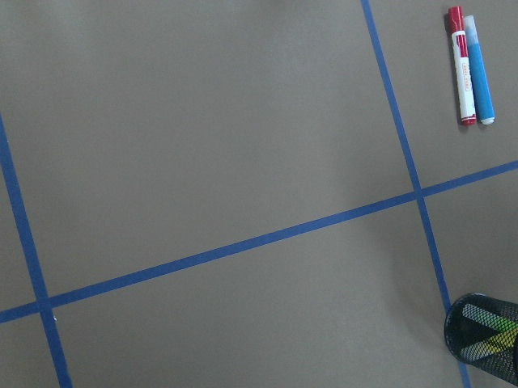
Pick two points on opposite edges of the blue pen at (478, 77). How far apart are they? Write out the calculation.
Actual span ≈ 13.5 cm
Edge pixels: (466, 16), (487, 124)
Span in pixels = √((487 − 466)² + (124 − 16)²) = 110 px
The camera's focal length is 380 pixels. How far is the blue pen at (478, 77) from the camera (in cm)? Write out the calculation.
Depth = focal length × actual span ÷ span in pixels = 380 × 13.5 ÷ 110 = 46.6 cm
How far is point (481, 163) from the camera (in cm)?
45.9
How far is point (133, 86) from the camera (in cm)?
36.4
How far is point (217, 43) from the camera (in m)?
0.387
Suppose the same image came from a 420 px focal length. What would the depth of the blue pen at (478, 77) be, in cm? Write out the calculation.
Depth = focal length × actual span ÷ span in pixels = 420 × 13.5 ÷ 110 = 51.5 cm
